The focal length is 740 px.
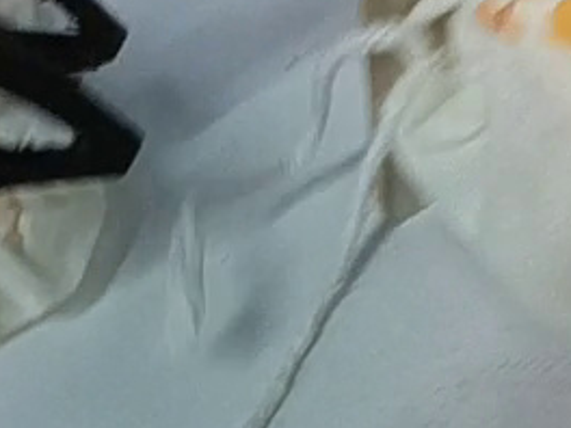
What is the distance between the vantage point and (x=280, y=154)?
1.070ft

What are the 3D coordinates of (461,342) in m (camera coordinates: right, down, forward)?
(0.066, 0.047, 0.270)

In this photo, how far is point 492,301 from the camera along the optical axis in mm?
277

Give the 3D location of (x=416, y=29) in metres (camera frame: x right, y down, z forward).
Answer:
(0.034, -0.049, 0.190)

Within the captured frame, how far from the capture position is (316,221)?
30.6 cm

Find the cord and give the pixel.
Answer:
(267, 416)

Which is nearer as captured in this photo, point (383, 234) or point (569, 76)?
point (569, 76)

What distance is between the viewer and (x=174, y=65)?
36.5 cm

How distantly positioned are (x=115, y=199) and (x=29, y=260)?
5.6 centimetres

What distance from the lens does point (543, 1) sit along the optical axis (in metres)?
0.155

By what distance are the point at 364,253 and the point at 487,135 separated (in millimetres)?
128

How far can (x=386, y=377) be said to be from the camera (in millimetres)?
268

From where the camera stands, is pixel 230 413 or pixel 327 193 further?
pixel 327 193

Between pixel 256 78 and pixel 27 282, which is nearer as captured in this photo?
pixel 27 282

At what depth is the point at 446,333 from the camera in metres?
0.273

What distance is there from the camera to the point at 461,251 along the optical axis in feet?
0.948

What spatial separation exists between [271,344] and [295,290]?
0.079ft

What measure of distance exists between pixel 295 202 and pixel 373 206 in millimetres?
33
